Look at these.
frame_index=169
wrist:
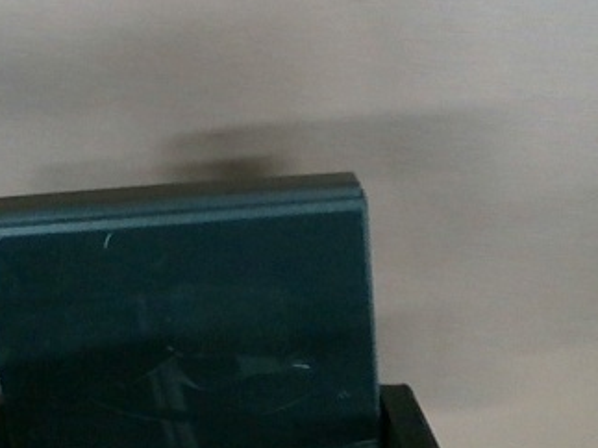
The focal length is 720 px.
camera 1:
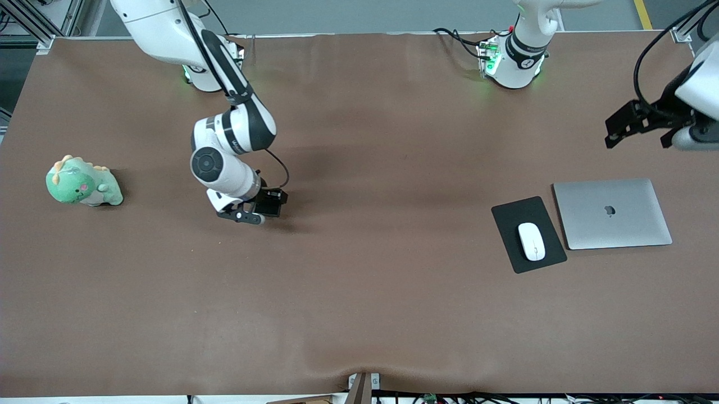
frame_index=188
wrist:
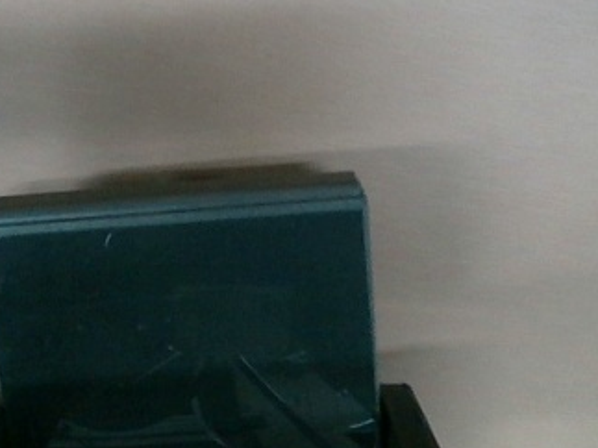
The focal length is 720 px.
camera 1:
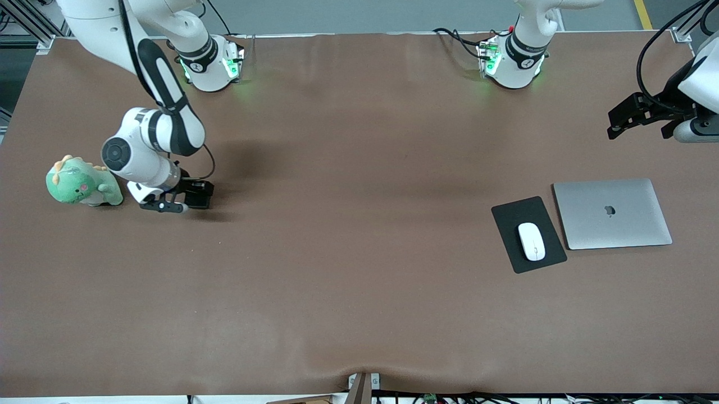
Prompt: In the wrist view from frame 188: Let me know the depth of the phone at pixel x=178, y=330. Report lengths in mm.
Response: 129 millimeters, roughly.

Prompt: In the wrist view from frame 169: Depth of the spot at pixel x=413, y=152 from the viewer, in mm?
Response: Estimated at 180 millimeters.

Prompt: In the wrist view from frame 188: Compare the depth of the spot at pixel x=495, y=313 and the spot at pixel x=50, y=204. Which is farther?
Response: That's the spot at pixel x=495, y=313.

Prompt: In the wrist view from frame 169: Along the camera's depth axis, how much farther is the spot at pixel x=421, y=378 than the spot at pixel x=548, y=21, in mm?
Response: By about 38 millimeters.

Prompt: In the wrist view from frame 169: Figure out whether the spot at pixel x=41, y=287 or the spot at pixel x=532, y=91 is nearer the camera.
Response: The spot at pixel x=41, y=287 is closer to the camera.

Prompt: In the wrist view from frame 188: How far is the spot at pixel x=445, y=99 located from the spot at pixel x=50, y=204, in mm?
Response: Somewhere around 81 millimeters.

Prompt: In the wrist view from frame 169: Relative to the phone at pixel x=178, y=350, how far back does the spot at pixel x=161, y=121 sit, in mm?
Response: Roughly 45 millimeters.

